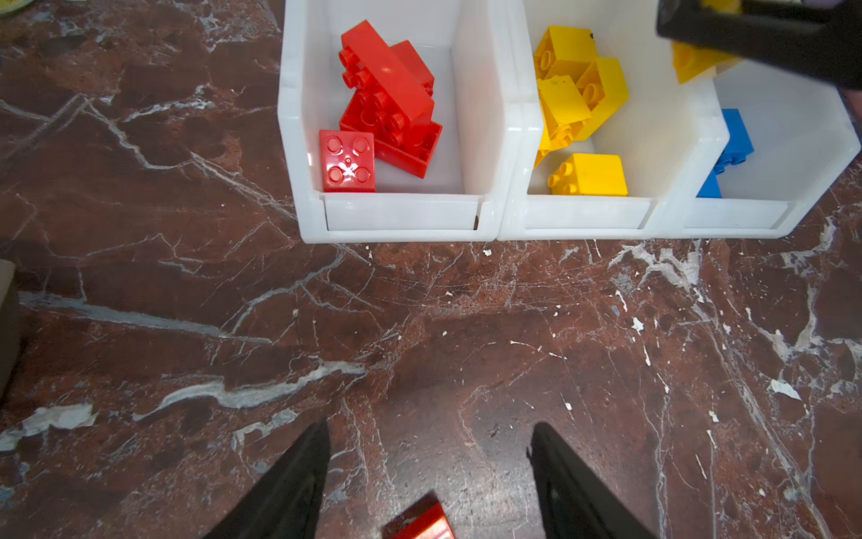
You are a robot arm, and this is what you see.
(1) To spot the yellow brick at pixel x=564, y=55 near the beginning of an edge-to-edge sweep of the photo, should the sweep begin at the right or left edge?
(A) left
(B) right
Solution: B
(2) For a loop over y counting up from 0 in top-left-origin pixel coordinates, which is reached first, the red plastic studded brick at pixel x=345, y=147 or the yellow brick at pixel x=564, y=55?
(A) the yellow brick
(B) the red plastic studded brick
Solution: A
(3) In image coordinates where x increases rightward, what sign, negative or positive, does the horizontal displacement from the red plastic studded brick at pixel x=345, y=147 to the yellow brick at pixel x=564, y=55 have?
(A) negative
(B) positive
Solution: B
